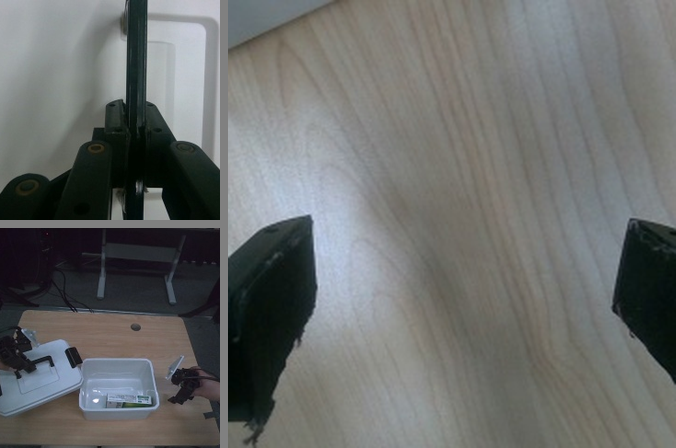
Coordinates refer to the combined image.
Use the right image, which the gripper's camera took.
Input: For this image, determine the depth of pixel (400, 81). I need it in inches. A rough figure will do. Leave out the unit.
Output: 6
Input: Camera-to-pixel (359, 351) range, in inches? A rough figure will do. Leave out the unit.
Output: 6
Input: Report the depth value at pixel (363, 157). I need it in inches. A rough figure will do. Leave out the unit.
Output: 6
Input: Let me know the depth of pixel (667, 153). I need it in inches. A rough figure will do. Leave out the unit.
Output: 6
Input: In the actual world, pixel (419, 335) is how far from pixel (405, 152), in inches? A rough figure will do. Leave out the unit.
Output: 3
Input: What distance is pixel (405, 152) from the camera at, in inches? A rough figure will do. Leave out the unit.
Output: 6
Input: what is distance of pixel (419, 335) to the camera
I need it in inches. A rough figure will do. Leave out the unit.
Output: 6
